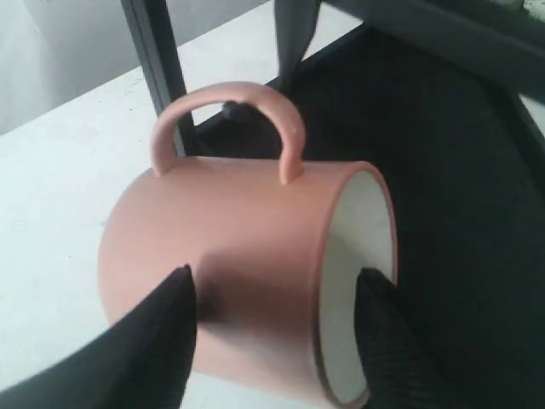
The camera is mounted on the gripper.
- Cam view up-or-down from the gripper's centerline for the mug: Up.
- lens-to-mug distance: 12 centimeters.
